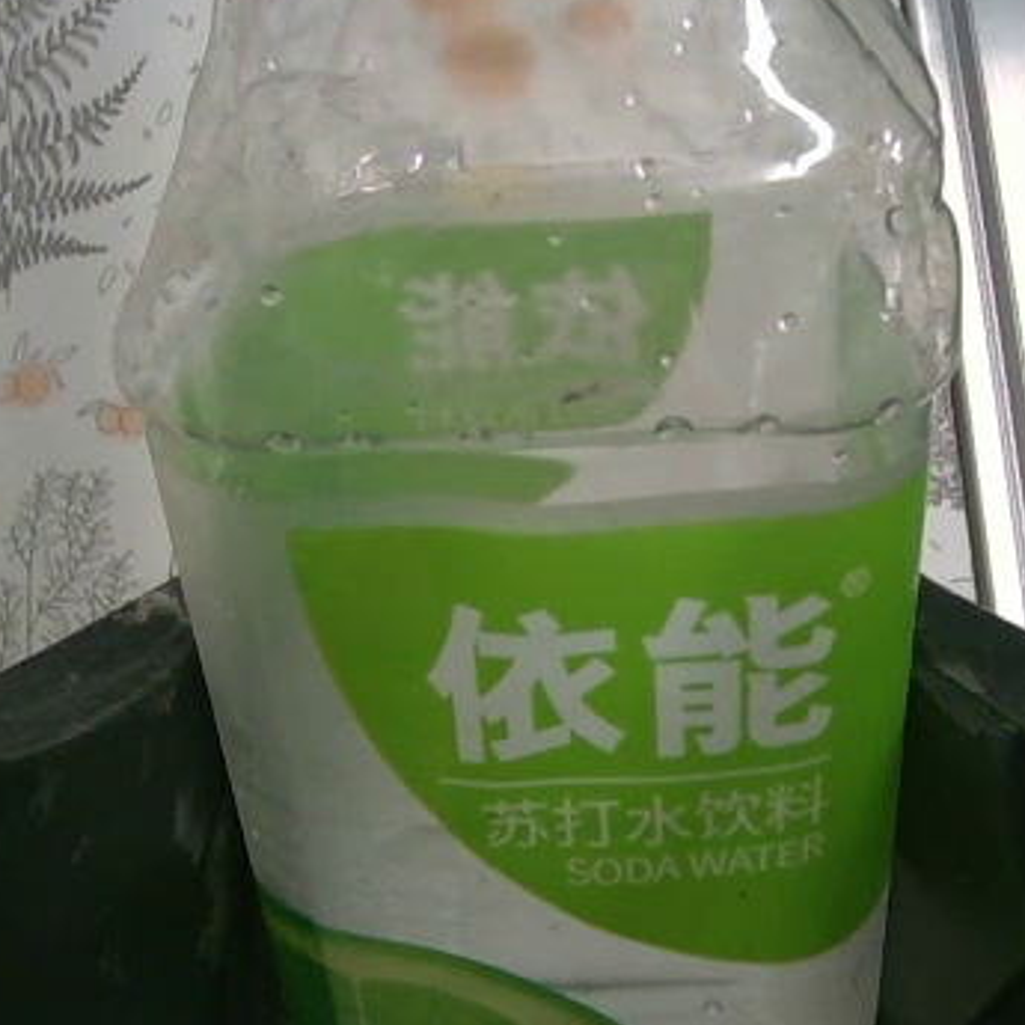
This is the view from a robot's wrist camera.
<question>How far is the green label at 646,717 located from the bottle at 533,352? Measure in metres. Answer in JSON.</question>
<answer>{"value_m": 0.024}</answer>
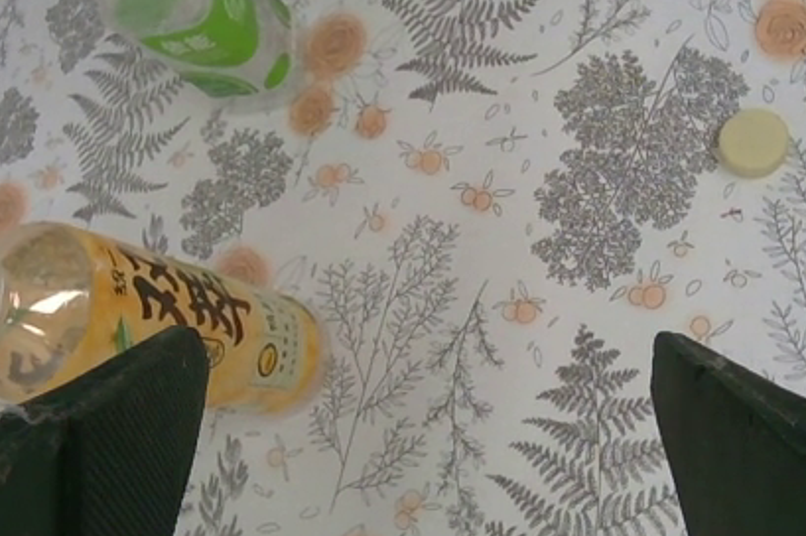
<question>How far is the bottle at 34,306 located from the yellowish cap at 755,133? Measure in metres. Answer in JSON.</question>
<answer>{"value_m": 0.300}</answer>
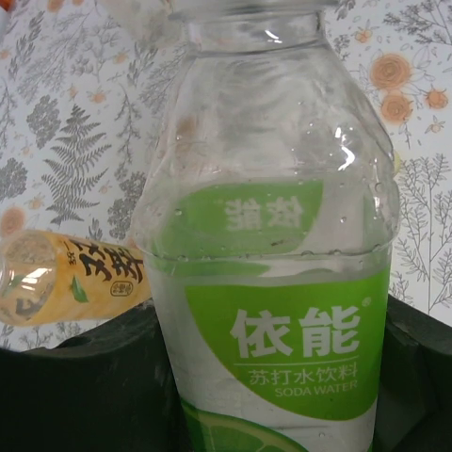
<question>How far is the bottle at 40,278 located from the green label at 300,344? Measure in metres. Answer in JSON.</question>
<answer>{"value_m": 0.208}</answer>
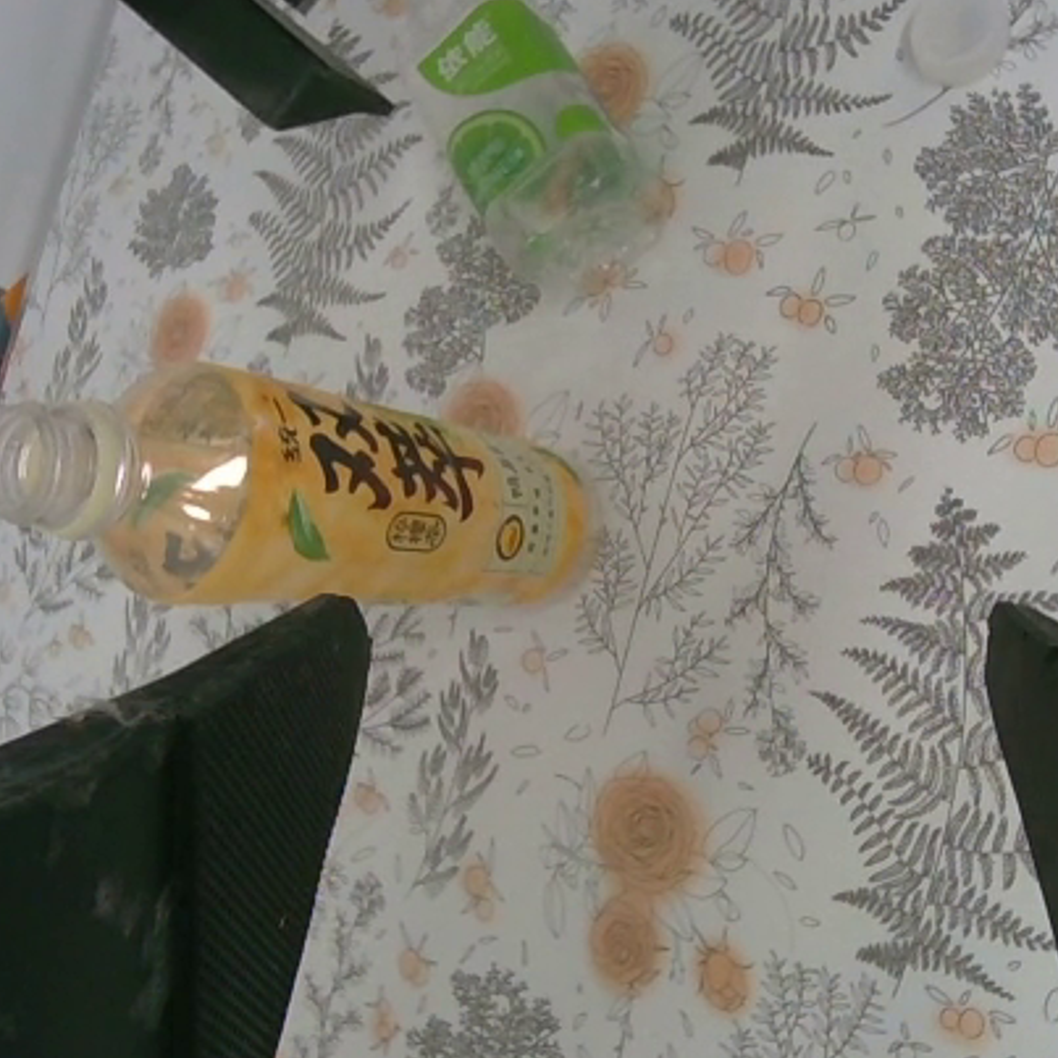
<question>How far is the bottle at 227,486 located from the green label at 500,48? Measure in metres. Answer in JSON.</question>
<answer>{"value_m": 0.211}</answer>
